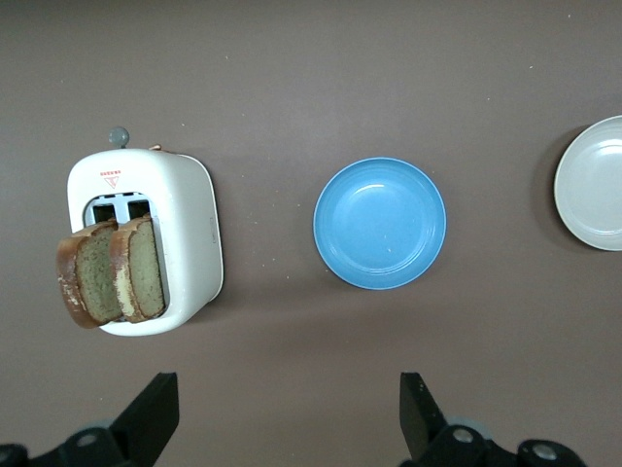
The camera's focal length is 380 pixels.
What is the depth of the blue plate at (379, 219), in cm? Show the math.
Physical size ≈ 19.8 cm
Edge pixels: (380, 158), (380, 289)
Apparent size = 289 − 158 = 131 px
Depth = focal length × physical size / apparent size = 380 × 19.8 / 131 = 57.4 cm
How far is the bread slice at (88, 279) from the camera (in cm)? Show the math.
Physical size ≈ 10.5 cm
Edge pixels: (85, 227), (91, 327)
Apparent size = √((91 − 85)² + (327 − 227)²) = 100 px
Depth = focal length × physical size / apparent size = 380 × 10.5 / 100 = 39.9 cm
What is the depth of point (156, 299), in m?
0.423
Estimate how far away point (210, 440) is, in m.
0.639
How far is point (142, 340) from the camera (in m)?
0.619
